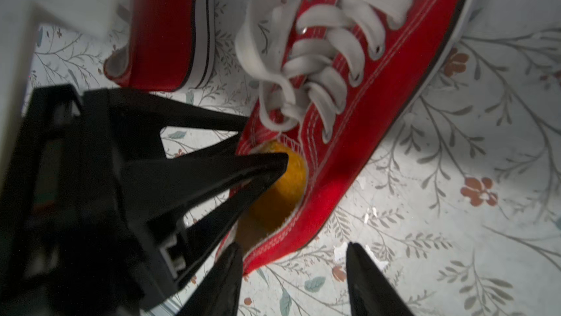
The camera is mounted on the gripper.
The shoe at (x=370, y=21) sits 10.3 centimetres from the gripper's fingertips.
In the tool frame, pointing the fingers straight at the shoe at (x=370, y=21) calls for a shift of 3.3 centimetres right and 8.4 centimetres up.
